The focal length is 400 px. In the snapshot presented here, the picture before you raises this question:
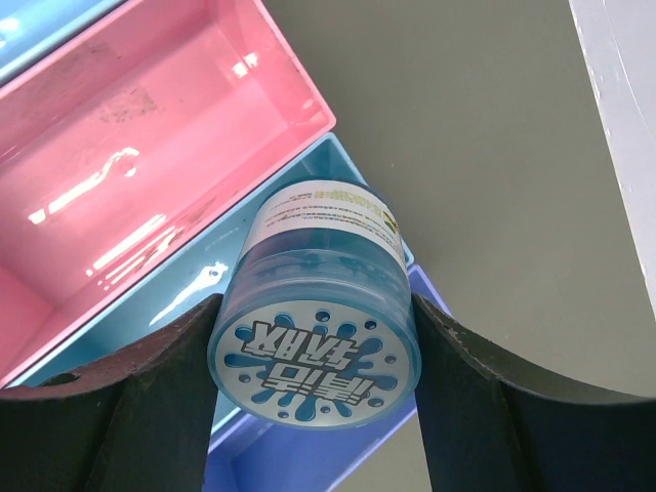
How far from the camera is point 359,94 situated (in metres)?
0.236

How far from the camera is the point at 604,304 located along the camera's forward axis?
14.01 inches

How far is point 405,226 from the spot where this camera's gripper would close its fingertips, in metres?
0.137

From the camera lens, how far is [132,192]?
20.6 centimetres

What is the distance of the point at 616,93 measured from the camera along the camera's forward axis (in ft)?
0.921

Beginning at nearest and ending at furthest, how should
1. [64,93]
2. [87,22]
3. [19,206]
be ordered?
[87,22], [64,93], [19,206]

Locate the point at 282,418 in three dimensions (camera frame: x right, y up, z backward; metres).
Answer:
(-0.015, -0.055, -0.131)

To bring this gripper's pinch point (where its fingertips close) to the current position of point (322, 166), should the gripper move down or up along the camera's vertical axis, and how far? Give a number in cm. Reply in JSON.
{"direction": "up", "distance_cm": 5.8}

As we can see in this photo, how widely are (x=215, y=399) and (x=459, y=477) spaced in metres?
0.074

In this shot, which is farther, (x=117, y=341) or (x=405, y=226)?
(x=405, y=226)

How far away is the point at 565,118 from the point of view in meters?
0.290

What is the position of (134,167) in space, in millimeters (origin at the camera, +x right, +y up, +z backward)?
(-99, 42, -204)

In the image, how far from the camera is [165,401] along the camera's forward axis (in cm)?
8.6

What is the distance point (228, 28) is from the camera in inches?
7.47

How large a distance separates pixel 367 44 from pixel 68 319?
0.679ft

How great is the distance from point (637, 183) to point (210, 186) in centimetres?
32.1

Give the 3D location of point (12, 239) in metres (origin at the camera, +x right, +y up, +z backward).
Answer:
(-0.154, 0.005, -0.194)

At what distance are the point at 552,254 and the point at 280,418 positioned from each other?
277 millimetres

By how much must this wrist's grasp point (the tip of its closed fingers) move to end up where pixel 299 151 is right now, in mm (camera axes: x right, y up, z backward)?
(-7, 59, -10)

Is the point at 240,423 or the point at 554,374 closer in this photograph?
the point at 554,374

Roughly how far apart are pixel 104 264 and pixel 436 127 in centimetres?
21.2

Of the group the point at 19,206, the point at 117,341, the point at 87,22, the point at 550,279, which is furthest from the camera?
the point at 550,279

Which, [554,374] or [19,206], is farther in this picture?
[19,206]

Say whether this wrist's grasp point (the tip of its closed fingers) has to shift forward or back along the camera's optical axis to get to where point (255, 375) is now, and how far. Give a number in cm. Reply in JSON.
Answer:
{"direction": "back", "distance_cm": 3.0}

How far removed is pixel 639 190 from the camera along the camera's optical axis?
0.314 metres

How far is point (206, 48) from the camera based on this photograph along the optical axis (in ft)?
0.660

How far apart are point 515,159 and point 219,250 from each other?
0.699 ft
